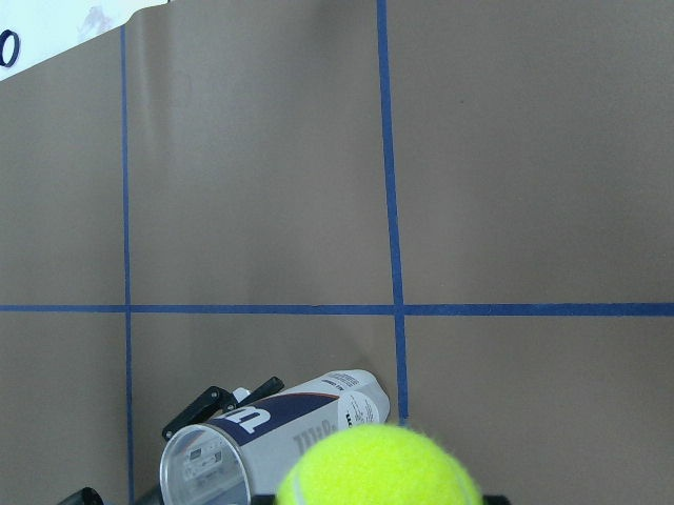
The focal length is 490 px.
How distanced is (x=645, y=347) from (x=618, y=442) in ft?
0.249

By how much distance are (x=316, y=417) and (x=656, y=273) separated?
27.2 cm

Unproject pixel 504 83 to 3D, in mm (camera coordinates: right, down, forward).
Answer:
(144, -144, 417)

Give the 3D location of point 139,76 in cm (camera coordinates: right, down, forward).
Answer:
(-27.0, -23.8, 66.2)

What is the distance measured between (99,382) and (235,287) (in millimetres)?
293

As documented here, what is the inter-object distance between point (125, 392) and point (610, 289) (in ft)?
1.968

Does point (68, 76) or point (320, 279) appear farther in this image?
point (68, 76)

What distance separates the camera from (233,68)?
1.887 ft

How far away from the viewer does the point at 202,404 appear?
393 millimetres

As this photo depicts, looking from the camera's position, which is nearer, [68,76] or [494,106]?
[494,106]

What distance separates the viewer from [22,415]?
2.606 ft

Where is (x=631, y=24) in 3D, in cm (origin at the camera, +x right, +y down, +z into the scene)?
(22.5, -17.3, 37.0)

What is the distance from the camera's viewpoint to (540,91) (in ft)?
1.320

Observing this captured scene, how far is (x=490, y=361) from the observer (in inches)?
16.47

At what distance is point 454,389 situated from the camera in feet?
1.422

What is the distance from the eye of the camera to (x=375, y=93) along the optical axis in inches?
18.89

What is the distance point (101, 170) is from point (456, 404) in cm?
57.8

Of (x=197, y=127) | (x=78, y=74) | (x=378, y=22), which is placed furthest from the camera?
(x=78, y=74)

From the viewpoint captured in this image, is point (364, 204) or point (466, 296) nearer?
point (466, 296)

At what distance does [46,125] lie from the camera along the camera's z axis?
77.5 centimetres

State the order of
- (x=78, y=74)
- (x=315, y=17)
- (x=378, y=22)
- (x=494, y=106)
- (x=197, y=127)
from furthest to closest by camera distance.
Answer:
(x=78, y=74) → (x=197, y=127) → (x=315, y=17) → (x=378, y=22) → (x=494, y=106)

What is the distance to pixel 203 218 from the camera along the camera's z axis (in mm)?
595

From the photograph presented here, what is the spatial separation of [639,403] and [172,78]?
615mm
